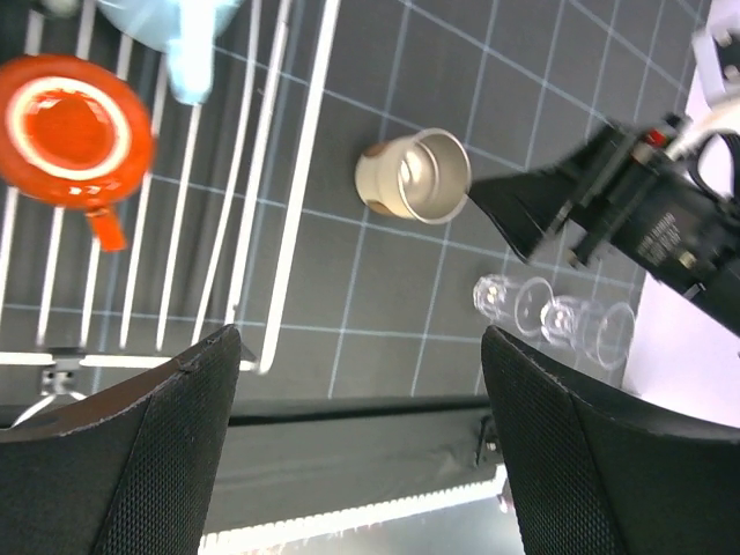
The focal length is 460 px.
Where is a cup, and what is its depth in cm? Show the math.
Location: (412, 178)
Endpoints: (355, 176), (470, 176)
Apparent size = 470 - 355 = 115 px
Physical size ≈ 10.6 cm
Distance from the camera = focal length × physical size / apparent size = 460 × 10.6 / 115 = 42.4 cm
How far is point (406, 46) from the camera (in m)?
0.442
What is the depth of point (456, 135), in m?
0.493
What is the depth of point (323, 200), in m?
0.423
